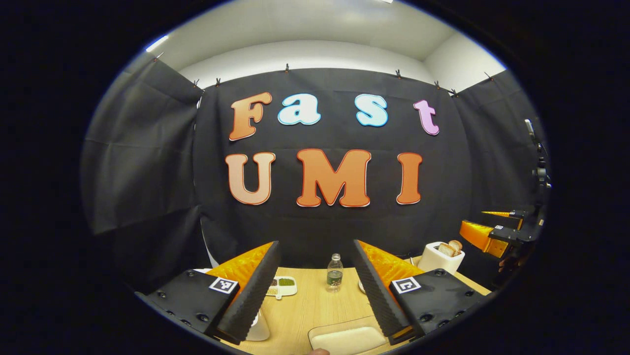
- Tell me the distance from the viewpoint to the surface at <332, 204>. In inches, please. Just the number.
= 29.8
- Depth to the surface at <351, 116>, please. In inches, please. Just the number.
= 29.7
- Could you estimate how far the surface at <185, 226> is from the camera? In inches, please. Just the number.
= 27.5
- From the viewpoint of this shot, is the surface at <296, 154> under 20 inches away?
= Nope
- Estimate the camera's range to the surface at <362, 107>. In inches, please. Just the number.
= 29.1
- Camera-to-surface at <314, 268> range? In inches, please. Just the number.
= 30.7
